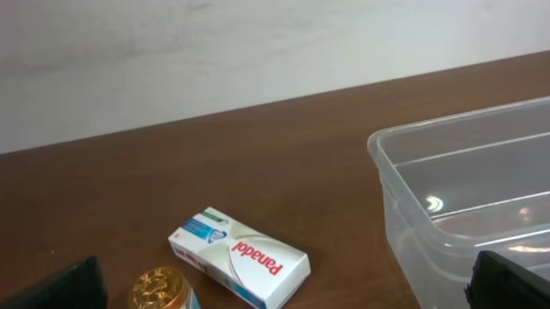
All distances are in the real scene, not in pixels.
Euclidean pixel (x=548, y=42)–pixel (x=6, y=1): 845 mm.
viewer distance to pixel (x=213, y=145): 533 mm.
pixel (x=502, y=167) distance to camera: 330 mm.
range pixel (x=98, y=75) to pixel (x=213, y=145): 216 mm.
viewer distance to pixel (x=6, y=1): 521 mm.
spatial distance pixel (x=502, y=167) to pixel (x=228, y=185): 282 mm.
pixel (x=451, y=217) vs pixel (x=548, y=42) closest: Pixel (x=451, y=217).
